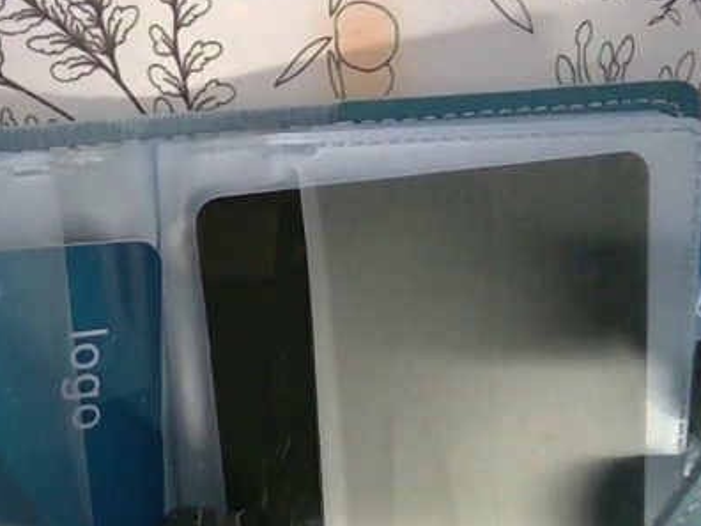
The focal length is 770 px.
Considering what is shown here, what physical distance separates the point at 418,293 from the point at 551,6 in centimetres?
4.8

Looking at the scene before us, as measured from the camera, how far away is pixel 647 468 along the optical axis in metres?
0.11

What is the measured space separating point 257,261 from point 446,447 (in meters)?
0.03

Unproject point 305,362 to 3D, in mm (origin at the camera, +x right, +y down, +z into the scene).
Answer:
(-6, 12, 92)

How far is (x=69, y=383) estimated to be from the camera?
0.08m

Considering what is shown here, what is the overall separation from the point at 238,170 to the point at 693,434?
0.07m

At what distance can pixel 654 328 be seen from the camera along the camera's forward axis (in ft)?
0.35

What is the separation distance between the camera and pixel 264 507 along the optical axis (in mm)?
93

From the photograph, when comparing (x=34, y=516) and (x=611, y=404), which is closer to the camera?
(x=34, y=516)

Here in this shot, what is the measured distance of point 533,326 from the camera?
10.1cm

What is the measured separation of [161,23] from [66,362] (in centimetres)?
4.1

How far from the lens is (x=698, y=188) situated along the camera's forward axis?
10.6cm

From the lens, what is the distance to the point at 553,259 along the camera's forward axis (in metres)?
0.10

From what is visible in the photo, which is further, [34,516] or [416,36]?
[416,36]

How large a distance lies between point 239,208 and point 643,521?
0.226ft

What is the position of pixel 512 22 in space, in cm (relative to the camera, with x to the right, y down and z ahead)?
(2.2, -3.3, 11.1)

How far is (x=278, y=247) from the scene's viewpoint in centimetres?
8.9

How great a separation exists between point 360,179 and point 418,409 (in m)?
0.03

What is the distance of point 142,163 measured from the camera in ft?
0.27

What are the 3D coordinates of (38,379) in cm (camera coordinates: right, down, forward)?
(-3.3, 1.2, 7.6)
